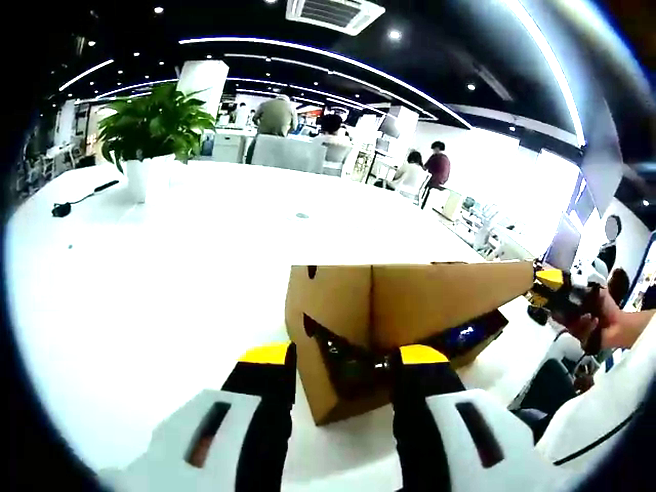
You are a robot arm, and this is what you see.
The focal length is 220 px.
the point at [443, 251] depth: 67.3 centimeters
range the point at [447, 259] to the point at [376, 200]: 46.4 centimeters
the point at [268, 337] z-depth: 25.0 centimeters
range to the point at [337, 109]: 301.7 centimeters
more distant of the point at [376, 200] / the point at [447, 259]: the point at [376, 200]
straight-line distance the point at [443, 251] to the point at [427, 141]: 630.0 centimeters
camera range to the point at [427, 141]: 556.0 centimeters
